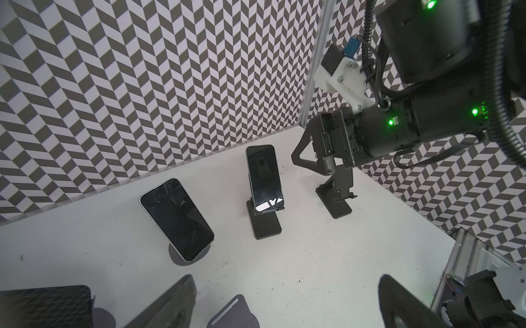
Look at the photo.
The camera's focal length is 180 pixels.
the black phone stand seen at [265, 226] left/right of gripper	left
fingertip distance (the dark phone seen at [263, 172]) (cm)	35.0
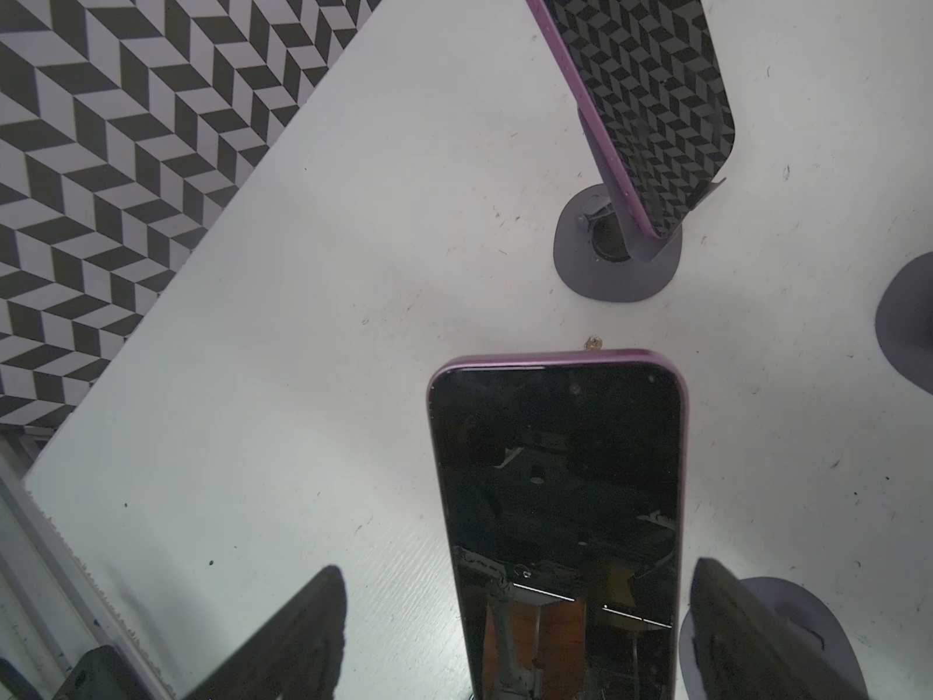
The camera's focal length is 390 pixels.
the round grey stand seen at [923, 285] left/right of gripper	right
